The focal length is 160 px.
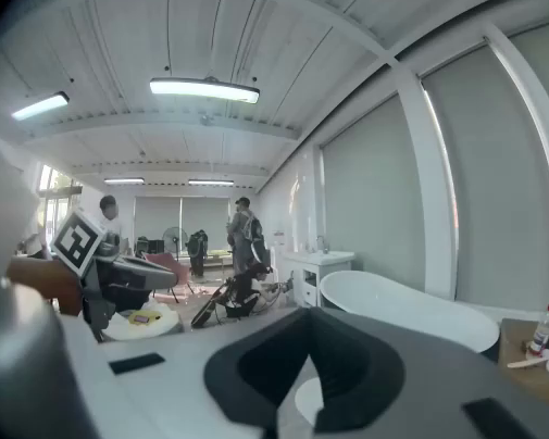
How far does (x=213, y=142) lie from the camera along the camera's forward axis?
3119mm

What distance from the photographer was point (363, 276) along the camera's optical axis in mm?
1366

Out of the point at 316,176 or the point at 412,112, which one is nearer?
the point at 412,112

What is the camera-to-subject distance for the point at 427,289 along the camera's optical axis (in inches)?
34.22

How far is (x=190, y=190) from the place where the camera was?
4437 mm

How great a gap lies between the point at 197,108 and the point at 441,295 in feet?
11.344

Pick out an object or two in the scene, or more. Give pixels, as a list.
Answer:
- bath mat (309, 398)

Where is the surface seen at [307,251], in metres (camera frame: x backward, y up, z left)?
(-2.433, -0.491, -0.489)

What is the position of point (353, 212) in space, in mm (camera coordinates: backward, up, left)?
(-1885, 96, -982)

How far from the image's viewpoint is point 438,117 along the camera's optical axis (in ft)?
2.800

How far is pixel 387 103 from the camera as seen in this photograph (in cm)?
133.4

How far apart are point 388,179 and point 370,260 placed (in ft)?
3.002

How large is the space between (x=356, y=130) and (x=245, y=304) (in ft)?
8.603

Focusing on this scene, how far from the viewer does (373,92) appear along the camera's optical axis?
135.7 cm

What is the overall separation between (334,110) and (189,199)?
4053mm

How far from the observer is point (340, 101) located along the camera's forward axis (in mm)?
1721

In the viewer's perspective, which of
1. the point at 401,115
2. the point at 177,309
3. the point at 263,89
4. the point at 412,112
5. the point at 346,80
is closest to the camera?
the point at 412,112

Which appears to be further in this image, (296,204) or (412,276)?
(296,204)
